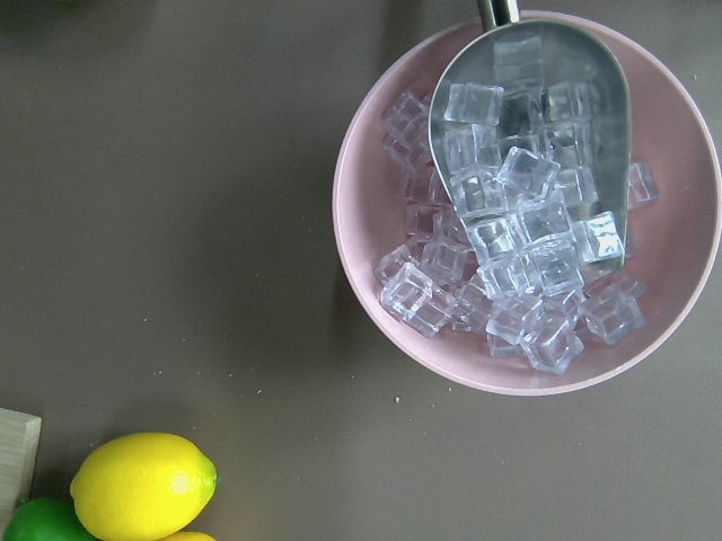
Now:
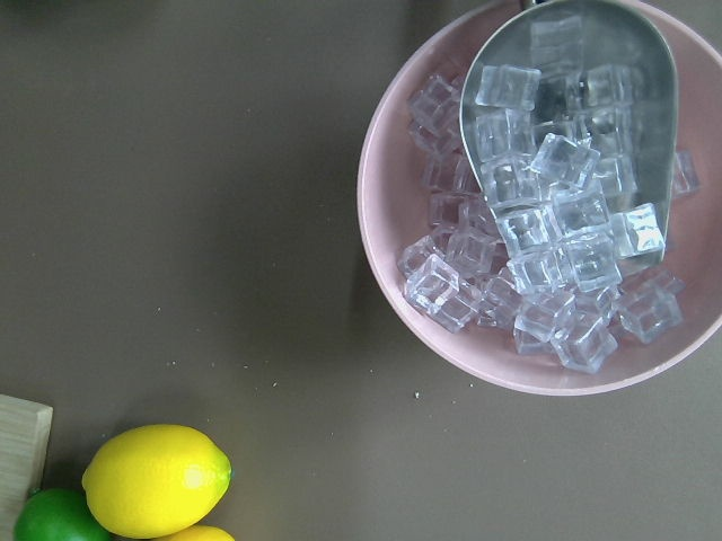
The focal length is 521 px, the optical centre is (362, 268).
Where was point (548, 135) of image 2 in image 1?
[512, 149]
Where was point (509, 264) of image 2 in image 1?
[479, 271]
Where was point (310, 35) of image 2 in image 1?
[290, 54]
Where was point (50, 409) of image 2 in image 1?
[38, 419]
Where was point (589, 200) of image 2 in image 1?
[552, 209]
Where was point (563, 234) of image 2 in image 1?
[528, 242]
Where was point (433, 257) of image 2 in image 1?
[408, 265]
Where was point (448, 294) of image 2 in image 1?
[422, 301]
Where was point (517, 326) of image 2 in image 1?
[488, 330]
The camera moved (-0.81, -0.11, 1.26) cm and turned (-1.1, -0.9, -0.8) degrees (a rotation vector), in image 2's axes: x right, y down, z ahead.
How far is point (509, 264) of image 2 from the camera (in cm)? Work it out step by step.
Match in image 1: (479, 271)
Lens distortion: small
Corrected for the turn = (479, 271) rotated by (1.1, 0.9, 0.8) degrees = (488, 263)
Disparity in x = 488 - 509 = -21 px
Pixels from centre = 488 - 362 = 126 px
Depth = (focal length · move right - pixels from centre · move ahead) / disparity = (521 · (-0.81) - 126 · 1.26) / (-21) = (-422.01 - 158.76) / (-21) = -580.77 / (-21) = 27.7 cm
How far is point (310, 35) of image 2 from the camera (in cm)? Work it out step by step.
Match in image 1: (290, 54)
Lens distortion: small
Corrected for the turn = (290, 54) rotated by (1.1, 0.9, 0.8) degrees = (301, 42)
Disparity in x = 301 - 310 = -9 px, too small to triangulate
Depth ≈ 36.2 cm
